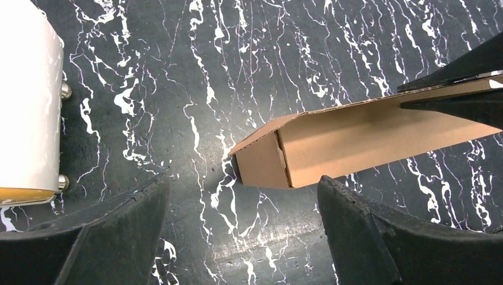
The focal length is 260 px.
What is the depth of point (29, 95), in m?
0.213
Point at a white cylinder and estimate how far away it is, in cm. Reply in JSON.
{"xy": [30, 44], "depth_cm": 21.9}
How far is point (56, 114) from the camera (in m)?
0.266
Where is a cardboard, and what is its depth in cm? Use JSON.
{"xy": [332, 142], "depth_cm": 24.1}
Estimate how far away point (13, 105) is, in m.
0.195
